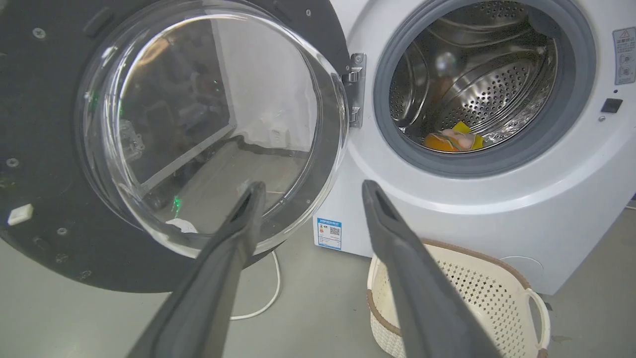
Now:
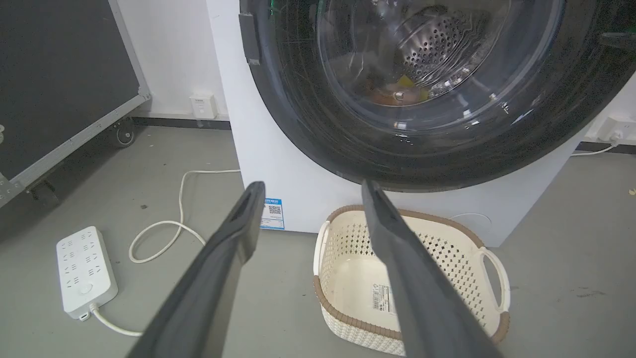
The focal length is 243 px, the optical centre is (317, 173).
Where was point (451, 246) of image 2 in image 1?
[499, 286]
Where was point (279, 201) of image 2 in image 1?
[339, 223]
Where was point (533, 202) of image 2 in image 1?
[587, 251]
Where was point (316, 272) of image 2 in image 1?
[369, 287]
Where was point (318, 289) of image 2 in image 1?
[371, 300]
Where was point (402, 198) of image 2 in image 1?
[451, 234]
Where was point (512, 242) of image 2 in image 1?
[570, 293]
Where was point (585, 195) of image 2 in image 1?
out of view
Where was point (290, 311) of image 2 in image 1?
[342, 321]
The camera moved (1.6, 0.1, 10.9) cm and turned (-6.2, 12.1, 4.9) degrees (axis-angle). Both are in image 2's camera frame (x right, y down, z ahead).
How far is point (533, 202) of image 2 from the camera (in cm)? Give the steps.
Same point in image 1: (587, 251)
Lens distortion: too large to triangulate
Depth ≈ 47.9 cm
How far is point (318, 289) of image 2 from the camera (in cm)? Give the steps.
Same point in image 1: (371, 300)
Lens distortion: small
With the camera's turn undone = (371, 300) rotated by (6.2, -12.1, -4.9) degrees = (326, 263)
Parallax in y = 263 − 289 = -26 px
Pixels from centre = 263 − 173 = 90 px
Depth = (focal length × move down − pixels from centre × move ahead) ÷ parallax = (243 × 0.1 − 90 × 10.9) ÷ (-26) = (24.3 − 981) ÷ (-26) = -956.7 ÷ (-26) = 36.8 cm
